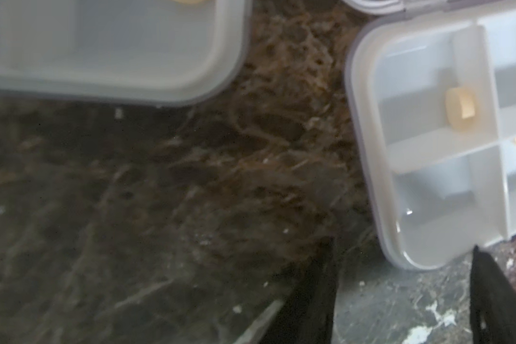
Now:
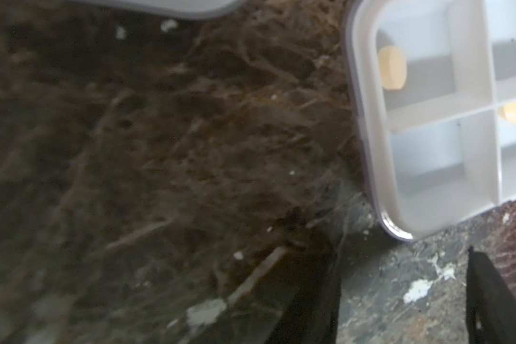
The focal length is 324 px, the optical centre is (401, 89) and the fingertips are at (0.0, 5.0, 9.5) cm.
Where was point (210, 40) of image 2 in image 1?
[202, 112]
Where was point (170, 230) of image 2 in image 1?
[172, 288]
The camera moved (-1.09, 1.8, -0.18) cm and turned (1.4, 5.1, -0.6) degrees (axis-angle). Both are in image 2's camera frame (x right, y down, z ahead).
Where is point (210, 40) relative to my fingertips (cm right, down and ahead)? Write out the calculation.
In image 1: (202, 112)
Lens distortion: small
Corrected for the turn = (202, 112) rotated by (-1.4, -5.1, 0.6) degrees = (159, 119)
Parallax in y = 119 - 40 = 79 px
Pixels from centre = 119 - 89 = 30 px
Depth = (focal length * move down - pixels from centre * move ahead) / parallax = (324 * 1.8 - 30 * (-0.18)) / 79 = (583.2 - (-5.4)) / 79 = 588.6 / 79 = 7.5 cm
Right of the camera = (x - centre x) * depth / focal length = (210 - 401) * 7.5 / 324 = -4.4 cm
Down from the camera = (y - centre y) * depth / focal length = (40 - 89) * 7.5 / 324 = -1.1 cm
From the fingertips = (right, down, depth) - fingertips = (-4.4, -1.1, 7.5) - (0.0, 5.0, 9.5) = (-4.4, -6.1, -2.0) cm
Is that point where the fingertips would close? no
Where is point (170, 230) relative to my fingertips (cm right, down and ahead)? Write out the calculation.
In image 1: (172, 288)
Lens distortion: small
Corrected for the turn = (172, 288) rotated by (-1.4, -5.1, 0.6) degrees = (119, 311)
Parallax in y = 311 - 230 = 81 px
Pixels from centre = 311 - 89 = 222 px
Depth = (focal length * move down - pixels from centre * move ahead) / parallax = (324 * 1.8 - 222 * (-0.18)) / 81 = (583.2 - (-39.96)) / 81 = 623.16 / 81 = 7.7 cm
Right of the camera: about -5.5 cm
Down from the camera: about 3.1 cm
From the fingertips = (right, down, depth) - fingertips = (-5.5, 3.1, 7.7) - (0.0, 5.0, 9.5) = (-5.5, -1.9, -1.8) cm
Is that point where the fingertips would close? no
